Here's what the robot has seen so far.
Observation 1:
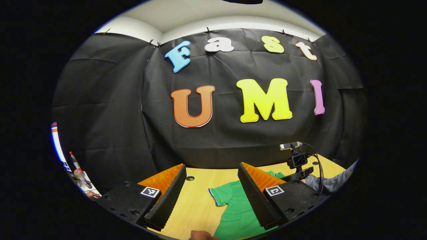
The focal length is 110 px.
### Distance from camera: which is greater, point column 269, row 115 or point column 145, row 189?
point column 269, row 115

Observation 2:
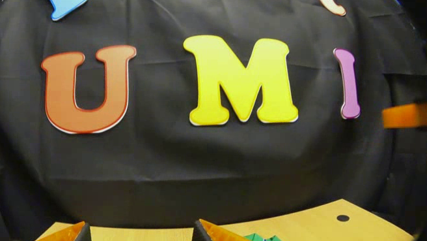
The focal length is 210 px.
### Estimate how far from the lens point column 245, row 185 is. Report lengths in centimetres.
58.0

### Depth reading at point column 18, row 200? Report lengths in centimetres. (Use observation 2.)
40.2

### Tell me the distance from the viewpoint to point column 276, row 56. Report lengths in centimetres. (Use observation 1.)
55.6

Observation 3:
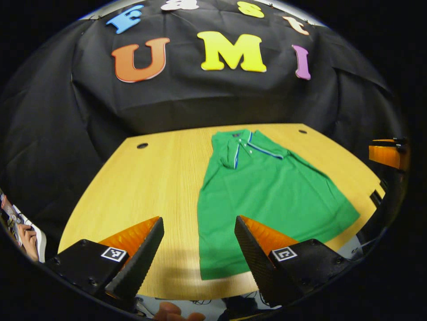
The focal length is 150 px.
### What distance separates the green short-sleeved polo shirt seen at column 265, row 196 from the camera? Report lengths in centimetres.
29.0

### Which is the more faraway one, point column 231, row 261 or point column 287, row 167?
point column 287, row 167

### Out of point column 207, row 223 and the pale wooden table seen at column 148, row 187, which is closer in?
point column 207, row 223

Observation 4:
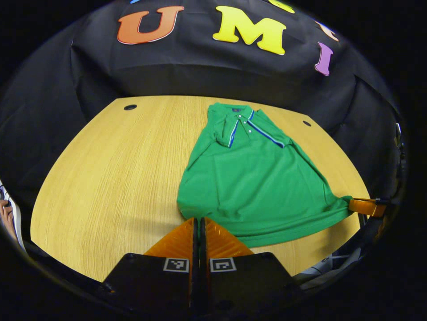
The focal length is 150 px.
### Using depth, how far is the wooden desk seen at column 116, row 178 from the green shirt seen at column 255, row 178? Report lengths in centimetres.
27.1

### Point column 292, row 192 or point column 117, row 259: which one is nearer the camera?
point column 117, row 259

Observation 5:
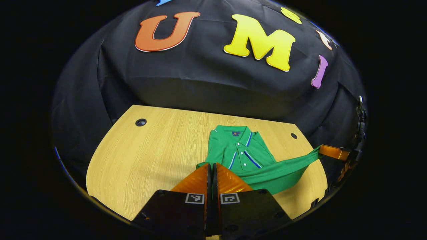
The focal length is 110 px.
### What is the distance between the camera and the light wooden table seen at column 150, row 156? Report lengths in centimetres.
27.5

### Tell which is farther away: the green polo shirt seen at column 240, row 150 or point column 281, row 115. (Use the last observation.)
point column 281, row 115

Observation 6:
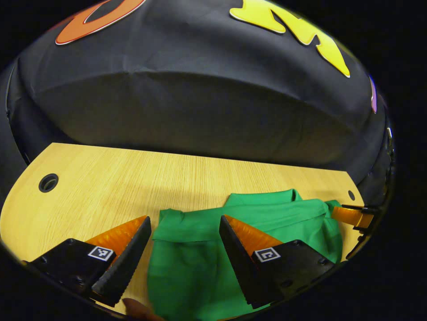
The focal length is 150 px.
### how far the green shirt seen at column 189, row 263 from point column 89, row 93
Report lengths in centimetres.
34.4

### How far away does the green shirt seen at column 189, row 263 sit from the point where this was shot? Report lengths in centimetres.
11.8

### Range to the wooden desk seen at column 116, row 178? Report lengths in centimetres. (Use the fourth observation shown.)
22.5

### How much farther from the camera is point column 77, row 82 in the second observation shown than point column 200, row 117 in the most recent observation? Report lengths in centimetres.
28.4

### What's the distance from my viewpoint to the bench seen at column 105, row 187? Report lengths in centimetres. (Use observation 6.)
16.5

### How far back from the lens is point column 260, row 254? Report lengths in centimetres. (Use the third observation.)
7.5

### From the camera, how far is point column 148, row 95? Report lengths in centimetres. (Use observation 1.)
68.1

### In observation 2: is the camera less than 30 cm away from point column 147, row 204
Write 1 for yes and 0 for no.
0

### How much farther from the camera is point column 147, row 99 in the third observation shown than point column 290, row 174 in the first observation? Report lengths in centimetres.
16.2

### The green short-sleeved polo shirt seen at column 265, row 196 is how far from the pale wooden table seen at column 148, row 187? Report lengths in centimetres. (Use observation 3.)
28.2

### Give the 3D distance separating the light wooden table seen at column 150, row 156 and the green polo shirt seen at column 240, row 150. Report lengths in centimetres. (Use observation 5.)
30.3

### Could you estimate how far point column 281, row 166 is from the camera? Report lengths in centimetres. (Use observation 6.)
31.0

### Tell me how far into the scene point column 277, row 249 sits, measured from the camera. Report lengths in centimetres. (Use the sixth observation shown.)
7.0

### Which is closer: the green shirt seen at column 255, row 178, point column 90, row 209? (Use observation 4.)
point column 90, row 209

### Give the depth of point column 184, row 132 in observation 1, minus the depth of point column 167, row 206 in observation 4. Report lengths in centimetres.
48.2

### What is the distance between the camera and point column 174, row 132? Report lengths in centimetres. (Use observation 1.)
70.2

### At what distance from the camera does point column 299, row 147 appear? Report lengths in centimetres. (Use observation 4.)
36.1

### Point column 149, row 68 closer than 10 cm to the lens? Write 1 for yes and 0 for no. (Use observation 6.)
0

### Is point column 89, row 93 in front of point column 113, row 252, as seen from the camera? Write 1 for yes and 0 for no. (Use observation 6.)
0

